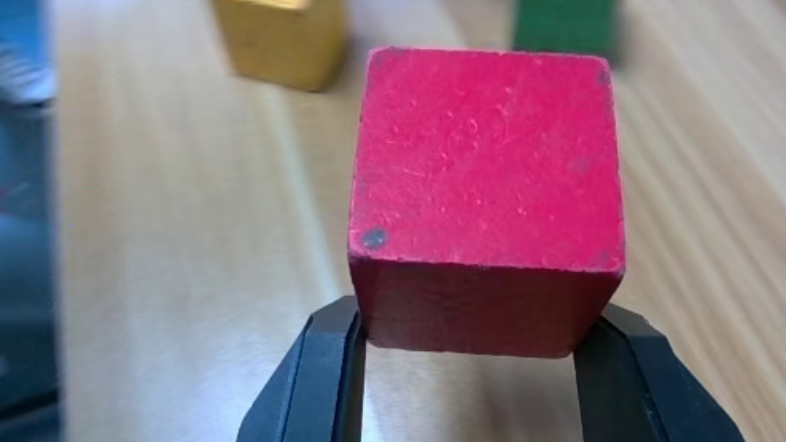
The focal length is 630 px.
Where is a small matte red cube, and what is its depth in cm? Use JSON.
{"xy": [489, 224], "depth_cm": 9.0}
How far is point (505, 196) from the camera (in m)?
0.092
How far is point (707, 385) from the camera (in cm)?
18.8
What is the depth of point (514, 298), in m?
0.100
